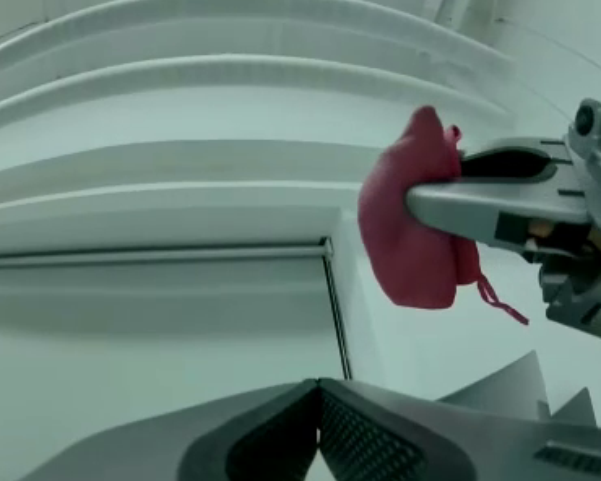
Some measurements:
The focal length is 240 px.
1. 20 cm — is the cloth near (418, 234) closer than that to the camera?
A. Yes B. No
A.
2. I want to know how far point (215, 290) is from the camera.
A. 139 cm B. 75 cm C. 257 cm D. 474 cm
B.
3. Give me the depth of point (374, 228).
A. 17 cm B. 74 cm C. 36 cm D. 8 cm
A.
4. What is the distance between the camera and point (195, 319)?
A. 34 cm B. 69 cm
B.
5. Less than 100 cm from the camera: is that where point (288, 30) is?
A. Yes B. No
A.
